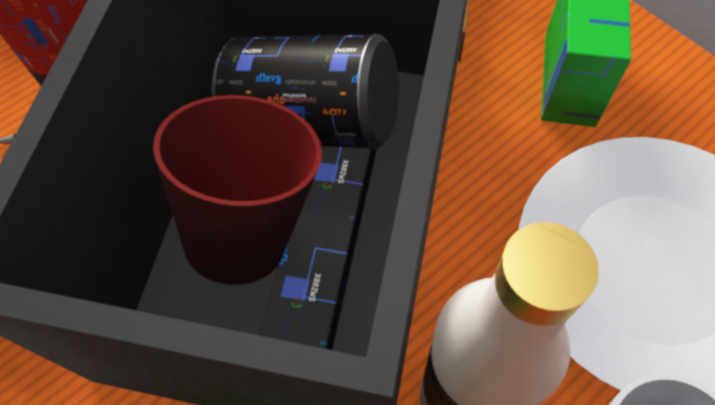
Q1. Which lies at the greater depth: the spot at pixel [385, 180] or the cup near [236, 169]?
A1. The spot at pixel [385, 180].

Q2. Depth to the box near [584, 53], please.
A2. Approximately 42.6 cm.

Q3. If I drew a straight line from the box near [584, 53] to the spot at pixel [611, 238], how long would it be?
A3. Approximately 13.1 cm.

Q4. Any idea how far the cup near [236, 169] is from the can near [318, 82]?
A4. Approximately 7.8 cm.

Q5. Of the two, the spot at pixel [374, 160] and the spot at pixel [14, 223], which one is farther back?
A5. The spot at pixel [374, 160].

